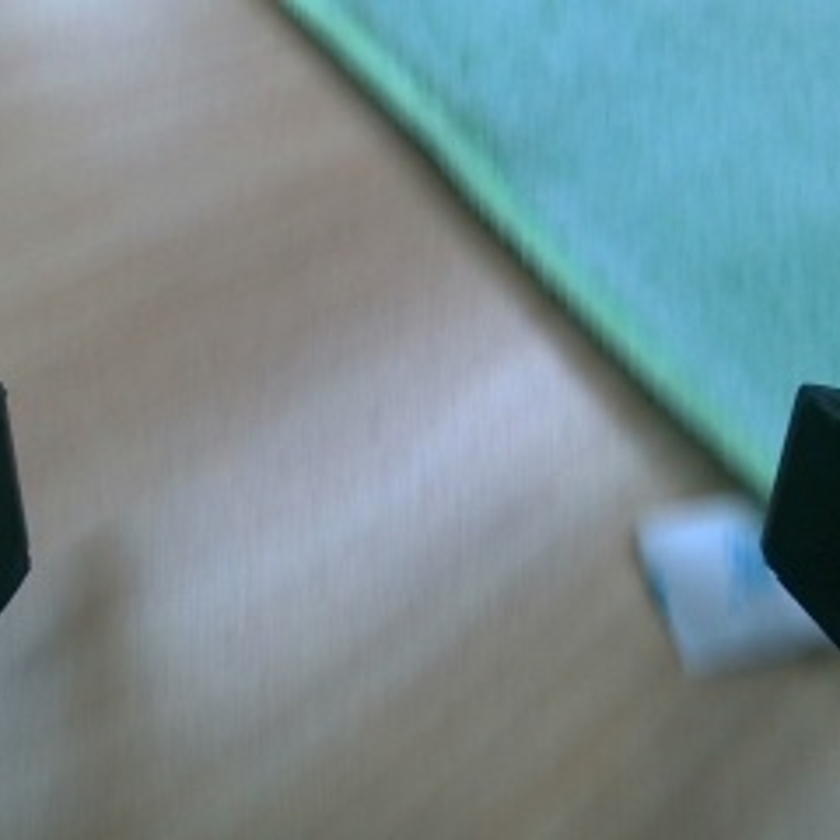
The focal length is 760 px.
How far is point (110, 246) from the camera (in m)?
0.14
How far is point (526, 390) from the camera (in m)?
0.12
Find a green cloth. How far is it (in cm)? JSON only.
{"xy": [775, 176], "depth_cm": 14.6}
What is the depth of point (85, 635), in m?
0.11
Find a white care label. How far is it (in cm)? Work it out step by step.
Location: (740, 624)
Endpoints: (693, 504), (759, 662)
Span in pixels = √((759 - 693)² + (662 - 504)²) = 171 px
Actual span ≈ 2.4 cm
Depth = focal length · actual span / span in pixels = 760 · 2.4 / 171 = 10.7 cm
